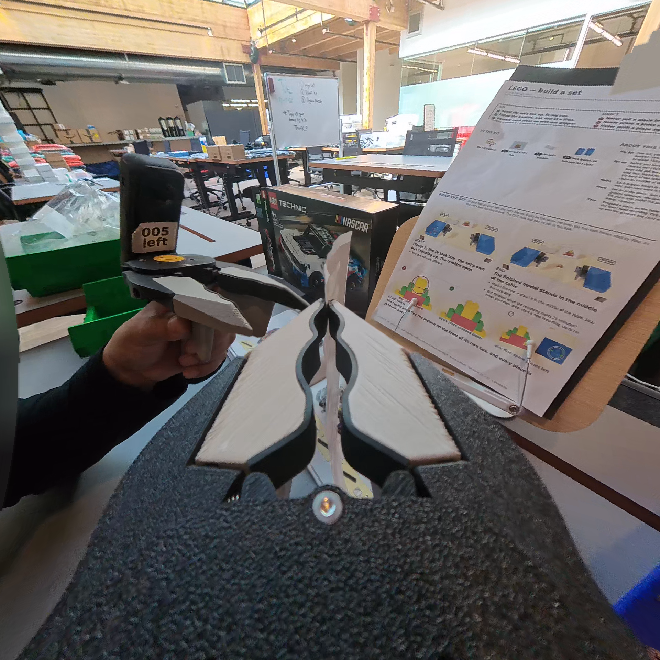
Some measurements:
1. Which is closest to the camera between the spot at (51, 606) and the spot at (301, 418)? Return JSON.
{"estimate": "spot at (301, 418)"}
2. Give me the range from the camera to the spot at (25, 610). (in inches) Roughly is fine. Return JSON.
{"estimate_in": 11}
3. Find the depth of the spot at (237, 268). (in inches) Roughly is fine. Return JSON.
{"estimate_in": 11}
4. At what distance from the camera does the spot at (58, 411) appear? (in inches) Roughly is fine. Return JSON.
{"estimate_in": 12}
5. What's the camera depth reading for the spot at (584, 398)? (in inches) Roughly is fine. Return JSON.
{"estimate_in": 13}
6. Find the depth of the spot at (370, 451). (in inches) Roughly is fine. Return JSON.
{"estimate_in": 3}
